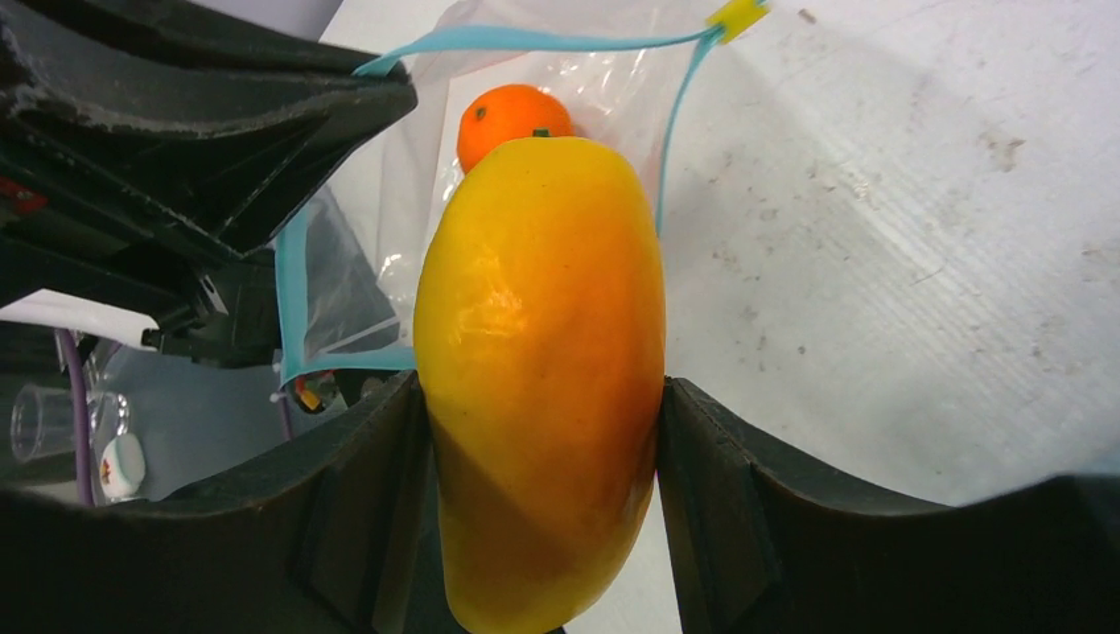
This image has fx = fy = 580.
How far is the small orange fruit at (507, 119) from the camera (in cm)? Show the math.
Actual size ≈ 6.6 cm
Edge pixels: (458, 137), (559, 101)
Size in the image = √((559 − 458)² + (137 − 101)²) = 107 px
Depth = focal length × actual size ÷ size in the image = 580 × 6.6 ÷ 107 = 35.8 cm
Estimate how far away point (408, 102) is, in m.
0.19
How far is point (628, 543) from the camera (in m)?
0.14
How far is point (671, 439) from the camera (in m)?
0.13
